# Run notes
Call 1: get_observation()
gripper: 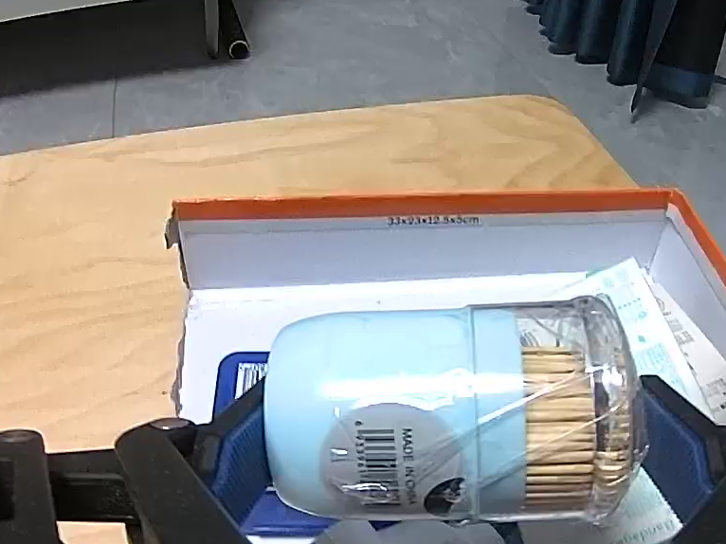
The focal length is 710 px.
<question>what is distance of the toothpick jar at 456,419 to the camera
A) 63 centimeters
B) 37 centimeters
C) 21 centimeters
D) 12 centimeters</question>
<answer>D)</answer>
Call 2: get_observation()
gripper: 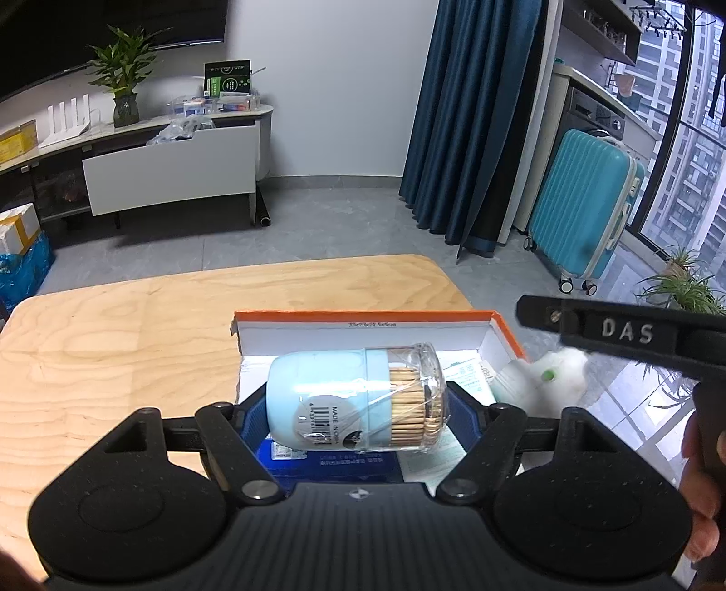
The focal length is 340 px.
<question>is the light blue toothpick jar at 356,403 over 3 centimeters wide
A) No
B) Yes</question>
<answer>B)</answer>
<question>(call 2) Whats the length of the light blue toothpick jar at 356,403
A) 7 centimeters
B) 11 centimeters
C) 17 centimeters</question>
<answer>A)</answer>
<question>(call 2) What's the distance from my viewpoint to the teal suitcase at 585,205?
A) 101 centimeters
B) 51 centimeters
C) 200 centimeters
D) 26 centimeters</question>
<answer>A)</answer>
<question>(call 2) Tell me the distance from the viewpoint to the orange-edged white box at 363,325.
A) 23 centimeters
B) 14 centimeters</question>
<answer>A)</answer>
